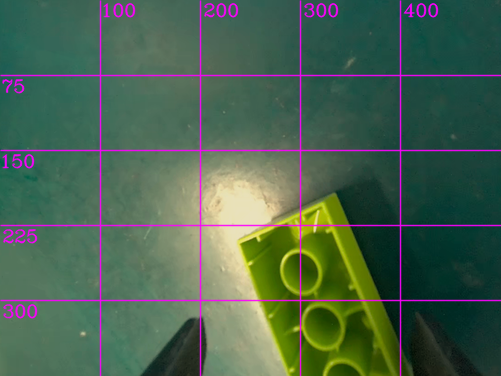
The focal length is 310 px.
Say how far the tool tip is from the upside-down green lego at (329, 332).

0.012 m

